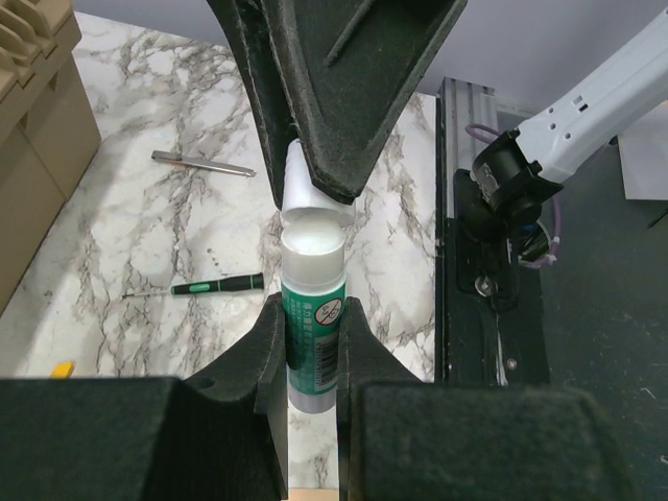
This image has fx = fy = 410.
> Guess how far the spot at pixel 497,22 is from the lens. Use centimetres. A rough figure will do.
Roughly 61 centimetres.
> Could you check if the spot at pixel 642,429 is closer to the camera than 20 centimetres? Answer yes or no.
No.
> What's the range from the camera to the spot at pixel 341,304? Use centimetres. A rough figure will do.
Roughly 12 centimetres.
